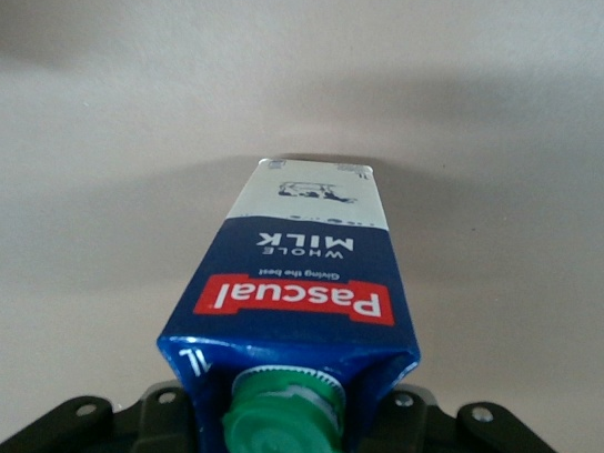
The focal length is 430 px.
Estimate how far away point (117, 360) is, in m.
0.374
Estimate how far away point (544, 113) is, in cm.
32.0
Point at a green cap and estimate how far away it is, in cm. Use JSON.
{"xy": [283, 421], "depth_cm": 10.5}
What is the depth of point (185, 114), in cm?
31.2
